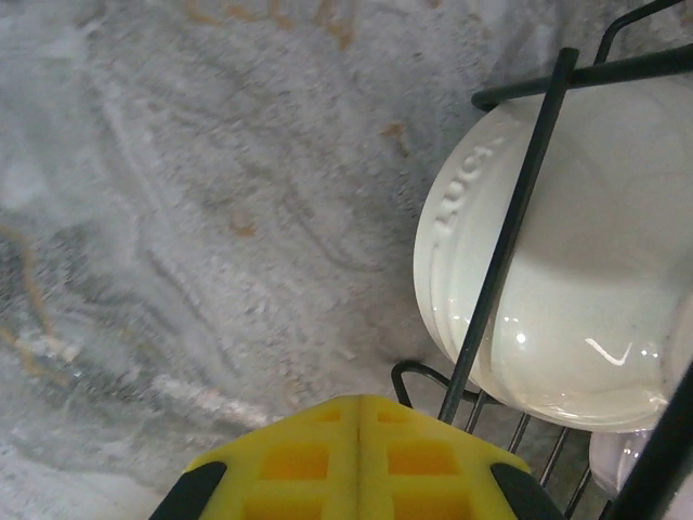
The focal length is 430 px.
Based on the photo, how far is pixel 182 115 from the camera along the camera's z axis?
0.428 ft

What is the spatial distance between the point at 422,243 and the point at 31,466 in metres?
0.17

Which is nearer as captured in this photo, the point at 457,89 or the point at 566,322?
the point at 566,322

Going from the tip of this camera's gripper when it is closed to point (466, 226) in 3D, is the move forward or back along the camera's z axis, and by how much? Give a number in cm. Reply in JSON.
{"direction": "forward", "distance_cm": 2.4}

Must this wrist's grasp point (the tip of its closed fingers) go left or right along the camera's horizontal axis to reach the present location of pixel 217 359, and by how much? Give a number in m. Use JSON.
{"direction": "left", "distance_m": 0.053}

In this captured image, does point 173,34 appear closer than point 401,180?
Yes

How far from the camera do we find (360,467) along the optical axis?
0.06 m

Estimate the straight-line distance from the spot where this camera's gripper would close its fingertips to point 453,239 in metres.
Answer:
0.06

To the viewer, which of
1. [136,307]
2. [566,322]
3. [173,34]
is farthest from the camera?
[136,307]

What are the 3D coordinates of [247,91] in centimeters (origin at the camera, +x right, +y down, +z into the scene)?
(-3.3, -5.3, 13.3)

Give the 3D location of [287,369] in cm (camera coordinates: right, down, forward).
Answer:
(-2.6, 4.4, 17.1)

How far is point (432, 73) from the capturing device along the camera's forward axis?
0.479 ft

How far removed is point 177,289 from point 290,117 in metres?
0.07

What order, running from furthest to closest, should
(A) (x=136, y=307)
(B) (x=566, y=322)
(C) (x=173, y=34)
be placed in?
(A) (x=136, y=307)
(C) (x=173, y=34)
(B) (x=566, y=322)

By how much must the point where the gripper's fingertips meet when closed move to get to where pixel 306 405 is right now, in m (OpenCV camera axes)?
(-0.020, 0.026, 0.086)

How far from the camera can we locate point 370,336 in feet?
0.58

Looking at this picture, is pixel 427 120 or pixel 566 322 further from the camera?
pixel 427 120

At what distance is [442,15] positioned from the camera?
0.14 m

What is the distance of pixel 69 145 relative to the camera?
12.6cm

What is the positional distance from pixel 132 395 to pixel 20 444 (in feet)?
0.14

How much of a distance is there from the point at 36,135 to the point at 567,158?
147 millimetres

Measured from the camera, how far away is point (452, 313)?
0.401 ft

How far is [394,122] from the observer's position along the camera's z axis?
148 mm

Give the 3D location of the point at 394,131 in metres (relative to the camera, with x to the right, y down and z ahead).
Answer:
(0.015, -0.045, 0.150)

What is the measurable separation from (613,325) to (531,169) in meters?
0.04

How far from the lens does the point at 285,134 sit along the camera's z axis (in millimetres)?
140

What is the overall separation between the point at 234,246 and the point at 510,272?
0.301 ft
